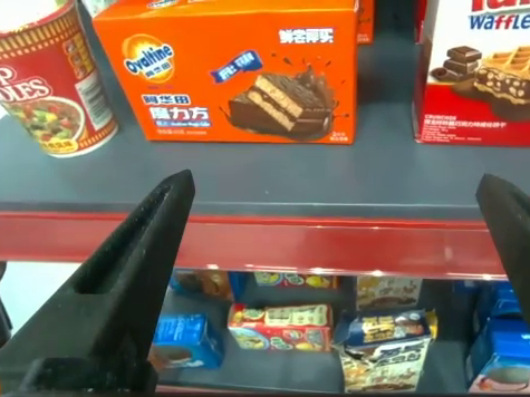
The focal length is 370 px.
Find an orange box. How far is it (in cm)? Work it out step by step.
Position in the image: (233, 73)
Edges: (115, 71), (356, 71)
Size in pixels = 356 - 115 = 241 px
Actual size ≈ 16.8 cm
Distance from the camera = focal length * actual size / size in pixels = 370 * 16.8 / 241 = 25.8 cm
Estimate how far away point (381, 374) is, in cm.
47.7
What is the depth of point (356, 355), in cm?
43.0
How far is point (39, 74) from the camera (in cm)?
24.8
